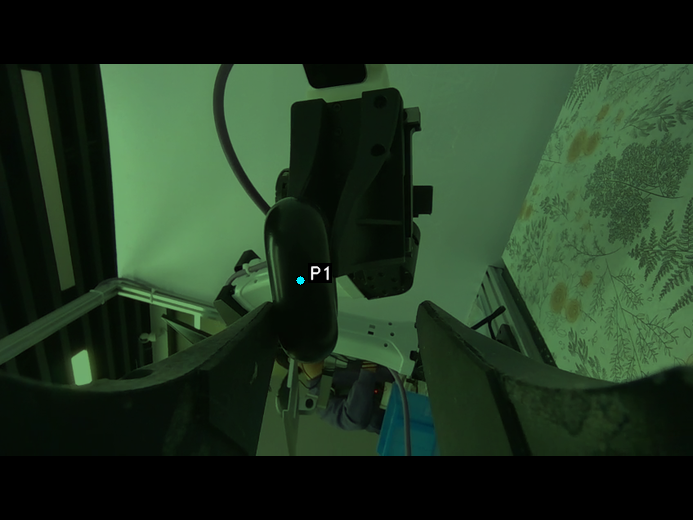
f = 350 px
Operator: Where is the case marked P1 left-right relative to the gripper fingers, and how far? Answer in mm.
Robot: 16mm to the left
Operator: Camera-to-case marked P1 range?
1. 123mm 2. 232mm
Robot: 1.
